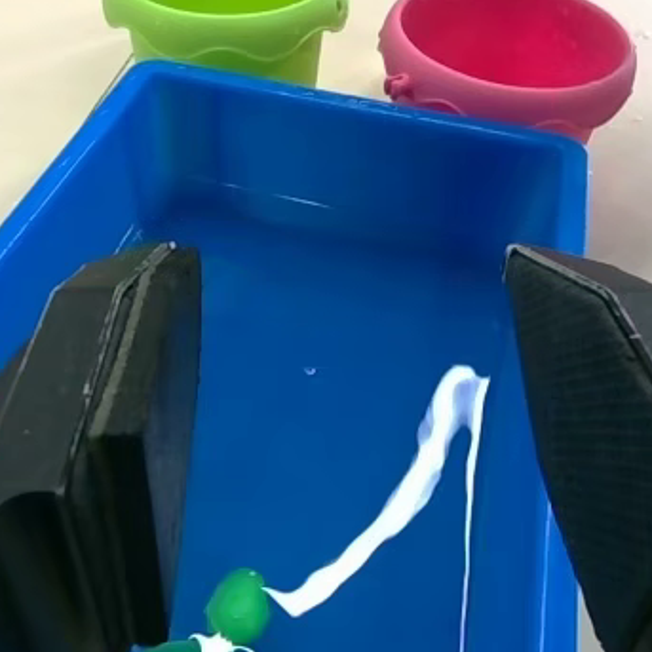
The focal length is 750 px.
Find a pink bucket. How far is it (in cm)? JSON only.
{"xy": [521, 52], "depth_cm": 38.4}
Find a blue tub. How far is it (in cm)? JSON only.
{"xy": [352, 223], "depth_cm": 33.1}
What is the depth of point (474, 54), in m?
0.384
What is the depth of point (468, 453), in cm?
25.8
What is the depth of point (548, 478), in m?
0.084
